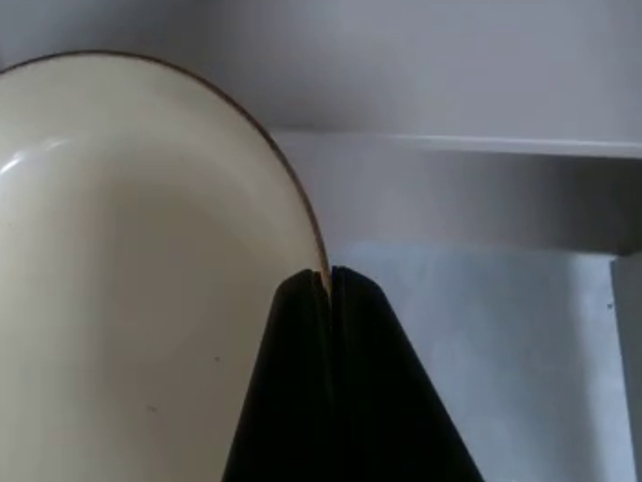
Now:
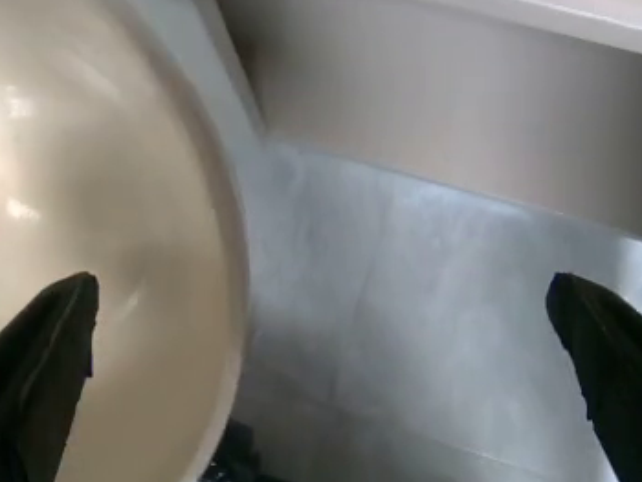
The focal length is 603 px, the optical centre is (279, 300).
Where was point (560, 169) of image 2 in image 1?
[476, 205]
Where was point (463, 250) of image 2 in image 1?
[422, 286]
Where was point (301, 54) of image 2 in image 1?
hidden
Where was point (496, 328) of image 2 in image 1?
[468, 355]
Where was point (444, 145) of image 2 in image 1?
[366, 204]
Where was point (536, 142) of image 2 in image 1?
[448, 184]
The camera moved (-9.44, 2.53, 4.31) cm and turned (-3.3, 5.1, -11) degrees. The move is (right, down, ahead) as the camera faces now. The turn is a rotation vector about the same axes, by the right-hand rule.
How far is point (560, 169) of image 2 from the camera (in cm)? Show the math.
Same point in image 1: (476, 205)
Lens distortion: small
With the camera's turn undone = (476, 205) rotated by (3.3, -5.1, 11) degrees = (437, 206)
Shift in x = 437 - 560 = -123 px
Pixels from centre = 437 - 279 = 158 px
Depth = (focal length * move right - pixels from centre * move ahead) / shift = (603 * (-9.44) - 158 * 4.31) / (-123) = (-5692.32 - 680.98) / (-123) = -6373.3 / (-123) = 51.8 cm
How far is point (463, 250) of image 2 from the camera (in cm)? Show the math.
Same point in image 1: (422, 286)
Lens distortion: small
With the camera's turn undone = (422, 286) rotated by (3.3, -5.1, 11) degrees = (370, 274)
Shift in x = 370 - 463 = -93 px
Pixels from centre = 370 - 279 = 91 px
Depth = (focal length * move right - pixels from centre * move ahead) / shift = (603 * (-9.44) - 91 * 4.31) / (-93) = (-5692.32 - 392.21) / (-93) = -6084.53 / (-93) = 65.4 cm
